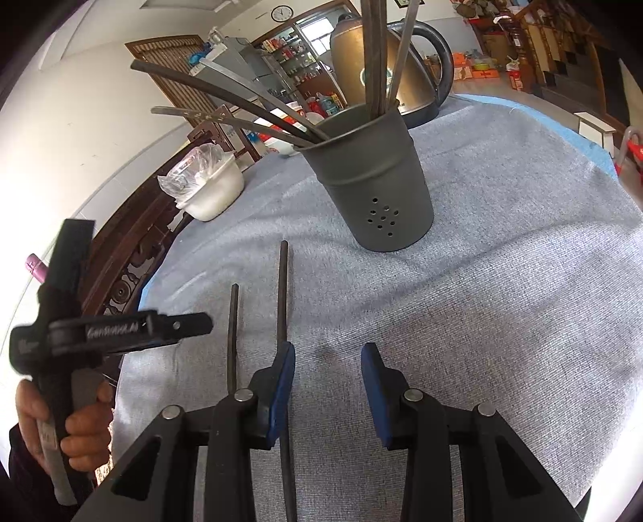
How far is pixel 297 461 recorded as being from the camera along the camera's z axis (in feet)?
0.396

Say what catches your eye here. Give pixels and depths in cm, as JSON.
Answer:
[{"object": "holder", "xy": [378, 193], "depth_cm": 14.8}]

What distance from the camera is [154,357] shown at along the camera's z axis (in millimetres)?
278

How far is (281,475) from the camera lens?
117mm

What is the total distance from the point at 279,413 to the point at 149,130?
245.4 cm

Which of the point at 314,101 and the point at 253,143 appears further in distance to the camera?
the point at 314,101

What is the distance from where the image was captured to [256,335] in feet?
0.672

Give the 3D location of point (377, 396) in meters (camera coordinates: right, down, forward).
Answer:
(0.019, 0.042, 0.083)

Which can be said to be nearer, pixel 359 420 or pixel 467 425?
pixel 467 425

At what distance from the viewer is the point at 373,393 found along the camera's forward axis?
8.8cm

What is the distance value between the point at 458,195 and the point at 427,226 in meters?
0.052

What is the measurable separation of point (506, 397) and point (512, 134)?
294 mm

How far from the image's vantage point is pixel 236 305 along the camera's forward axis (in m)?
0.244

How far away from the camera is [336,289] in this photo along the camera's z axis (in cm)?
19.3

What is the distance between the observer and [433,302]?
139 mm

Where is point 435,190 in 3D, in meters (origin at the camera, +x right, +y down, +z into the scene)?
(0.104, -0.087, 0.205)

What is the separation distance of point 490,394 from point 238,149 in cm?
177.2

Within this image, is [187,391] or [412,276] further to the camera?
[187,391]
